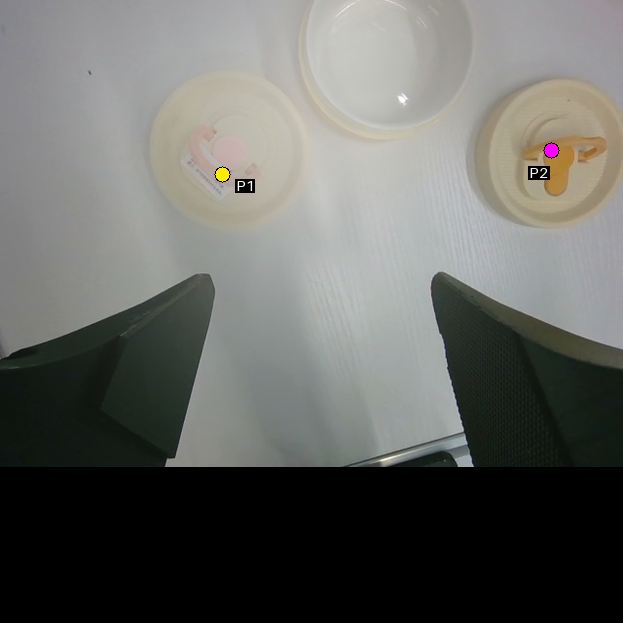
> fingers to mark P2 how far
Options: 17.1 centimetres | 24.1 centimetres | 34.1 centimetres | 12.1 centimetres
24.1 centimetres
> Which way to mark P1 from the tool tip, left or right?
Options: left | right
left
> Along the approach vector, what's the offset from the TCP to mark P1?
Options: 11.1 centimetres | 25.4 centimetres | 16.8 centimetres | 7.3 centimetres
11.1 centimetres
